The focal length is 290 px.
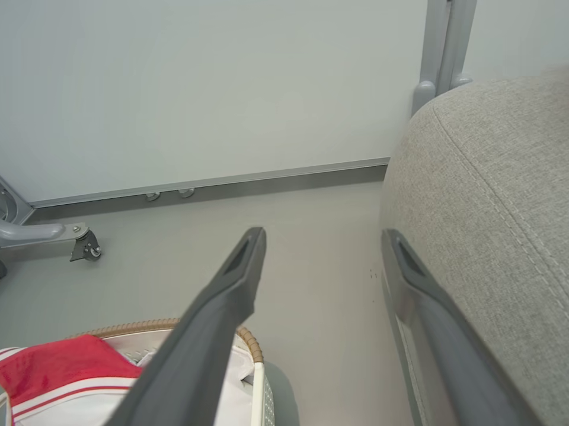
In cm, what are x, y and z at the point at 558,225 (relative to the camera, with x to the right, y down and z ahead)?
(15.2, 0.6, 14.3)

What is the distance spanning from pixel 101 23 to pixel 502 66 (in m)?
0.722

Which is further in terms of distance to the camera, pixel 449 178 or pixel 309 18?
pixel 309 18

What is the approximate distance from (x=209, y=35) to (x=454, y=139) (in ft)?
1.535

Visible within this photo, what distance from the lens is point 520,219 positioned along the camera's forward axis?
0.524ft

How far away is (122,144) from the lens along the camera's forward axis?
0.682 meters

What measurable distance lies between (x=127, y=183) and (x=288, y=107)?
0.440 metres

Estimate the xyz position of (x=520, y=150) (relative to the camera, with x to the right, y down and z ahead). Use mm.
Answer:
(165, -44, 188)

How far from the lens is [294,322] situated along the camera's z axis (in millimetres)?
501

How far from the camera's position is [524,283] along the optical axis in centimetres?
14.2

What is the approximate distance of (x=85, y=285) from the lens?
0.666 meters

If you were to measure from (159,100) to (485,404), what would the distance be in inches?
26.83

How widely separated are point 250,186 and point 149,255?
30.0cm

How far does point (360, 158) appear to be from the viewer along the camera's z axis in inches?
26.44

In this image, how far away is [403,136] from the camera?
32.7 centimetres

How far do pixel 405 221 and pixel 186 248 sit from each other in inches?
21.22

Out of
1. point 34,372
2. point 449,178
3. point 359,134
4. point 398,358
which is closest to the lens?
point 449,178

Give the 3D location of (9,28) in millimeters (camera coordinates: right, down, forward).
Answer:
(-474, -320, 539)

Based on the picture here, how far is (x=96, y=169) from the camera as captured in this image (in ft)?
2.389

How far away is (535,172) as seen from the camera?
0.171 m

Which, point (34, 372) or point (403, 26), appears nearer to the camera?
point (34, 372)

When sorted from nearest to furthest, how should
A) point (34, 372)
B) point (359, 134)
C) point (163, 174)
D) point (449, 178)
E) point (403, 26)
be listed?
point (449, 178) → point (34, 372) → point (403, 26) → point (359, 134) → point (163, 174)

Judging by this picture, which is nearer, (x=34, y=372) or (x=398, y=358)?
(x=34, y=372)
